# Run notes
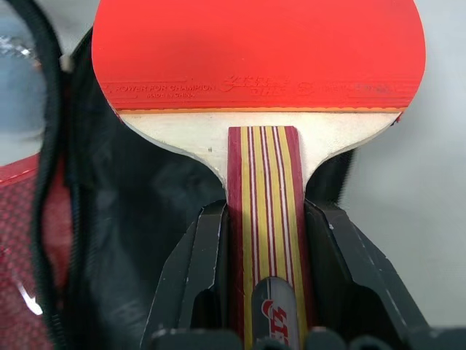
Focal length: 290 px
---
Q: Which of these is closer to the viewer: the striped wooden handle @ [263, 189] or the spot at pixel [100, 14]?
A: striped wooden handle @ [263, 189]
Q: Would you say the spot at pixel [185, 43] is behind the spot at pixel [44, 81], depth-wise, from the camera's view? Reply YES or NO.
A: NO
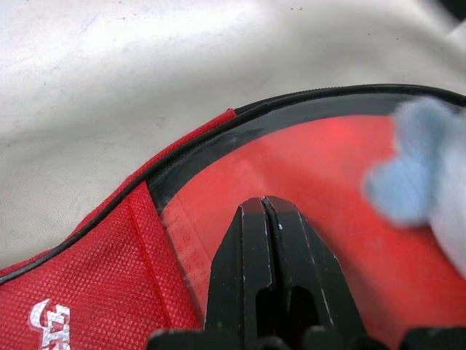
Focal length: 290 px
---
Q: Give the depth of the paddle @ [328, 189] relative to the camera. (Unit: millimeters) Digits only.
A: 109
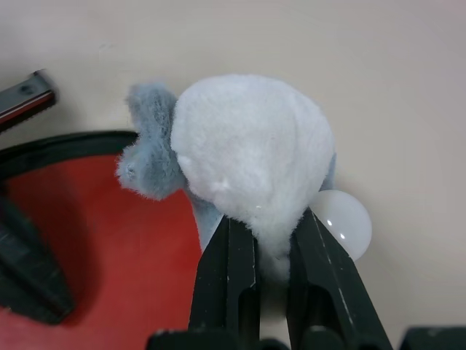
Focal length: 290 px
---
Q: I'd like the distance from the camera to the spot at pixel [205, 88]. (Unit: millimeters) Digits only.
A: 79
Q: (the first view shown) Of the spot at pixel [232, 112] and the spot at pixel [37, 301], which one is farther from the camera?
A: spot at pixel [37, 301]
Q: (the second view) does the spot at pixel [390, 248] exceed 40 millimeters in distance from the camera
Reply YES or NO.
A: YES
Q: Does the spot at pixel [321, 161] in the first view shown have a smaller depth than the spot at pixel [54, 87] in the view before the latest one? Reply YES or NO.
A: YES
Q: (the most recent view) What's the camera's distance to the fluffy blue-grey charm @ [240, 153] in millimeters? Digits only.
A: 70
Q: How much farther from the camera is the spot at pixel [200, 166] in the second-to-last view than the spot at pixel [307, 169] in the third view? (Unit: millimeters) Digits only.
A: 48
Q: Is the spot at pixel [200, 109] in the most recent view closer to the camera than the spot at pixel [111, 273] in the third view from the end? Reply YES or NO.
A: YES
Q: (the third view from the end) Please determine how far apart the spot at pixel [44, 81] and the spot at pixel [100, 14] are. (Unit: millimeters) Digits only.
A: 78
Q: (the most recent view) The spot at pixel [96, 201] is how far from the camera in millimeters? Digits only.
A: 159
